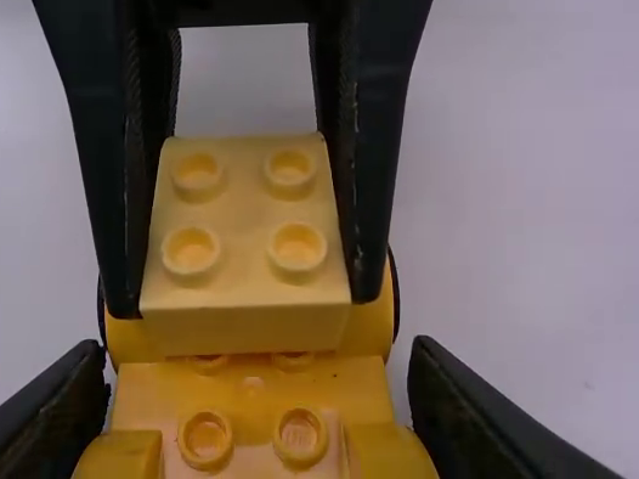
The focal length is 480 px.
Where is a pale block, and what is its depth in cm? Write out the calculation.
Location: (244, 224)
Edge pixels: (240, 136), (247, 351)
Size in pixels = √((247 - 240)² + (351 - 136)²) = 215 px
Real size ≈ 4.0 cm
Depth = focal length × real size / size in pixels = 480 × 4.0 / 215 = 8.9 cm
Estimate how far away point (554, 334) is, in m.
0.115
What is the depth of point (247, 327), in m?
0.079
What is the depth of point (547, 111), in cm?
16.8
